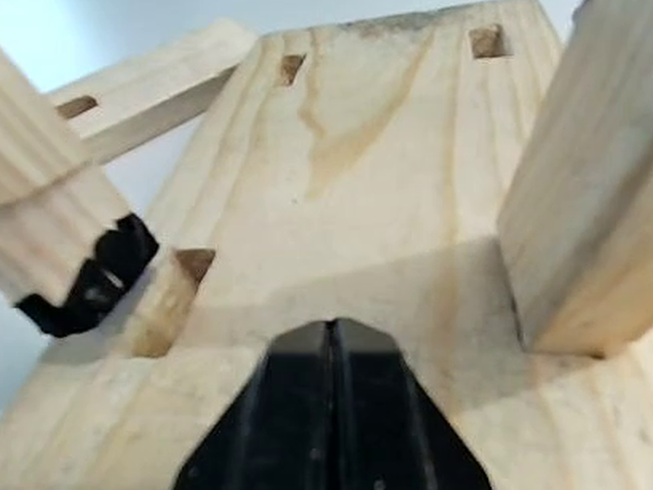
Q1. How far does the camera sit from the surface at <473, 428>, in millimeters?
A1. 84 millimeters

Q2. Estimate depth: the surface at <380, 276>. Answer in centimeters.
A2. 11.6 centimeters

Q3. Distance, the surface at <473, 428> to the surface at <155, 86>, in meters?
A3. 0.222 meters

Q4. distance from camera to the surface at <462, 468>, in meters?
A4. 0.061 meters

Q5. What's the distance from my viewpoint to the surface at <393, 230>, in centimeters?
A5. 12.9 centimeters

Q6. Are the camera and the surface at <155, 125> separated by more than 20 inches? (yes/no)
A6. no

